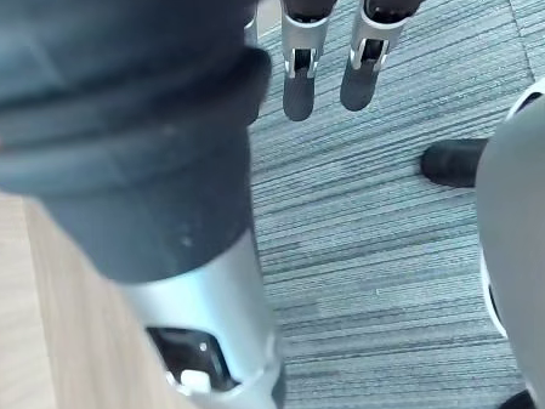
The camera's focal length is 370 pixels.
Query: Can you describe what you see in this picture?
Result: Black and silver robotic fingers are seen up close above a grey, streaky-patterned floor covering, with a pale wood-look surface at the lower left and a light grey rounded part at the right.
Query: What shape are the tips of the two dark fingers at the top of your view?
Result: The tips are rounded.
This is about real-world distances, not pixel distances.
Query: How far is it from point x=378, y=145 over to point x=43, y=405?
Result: About 79.3 cm.
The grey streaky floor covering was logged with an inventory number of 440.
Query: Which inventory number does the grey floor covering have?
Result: Number 440.
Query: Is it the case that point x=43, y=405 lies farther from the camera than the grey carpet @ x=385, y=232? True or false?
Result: true
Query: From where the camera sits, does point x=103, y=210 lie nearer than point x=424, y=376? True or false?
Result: true
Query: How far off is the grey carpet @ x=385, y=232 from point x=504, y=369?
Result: Just about 24.4 cm.
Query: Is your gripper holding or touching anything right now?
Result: No, I can't see the robotic fingers holding or touching any object.
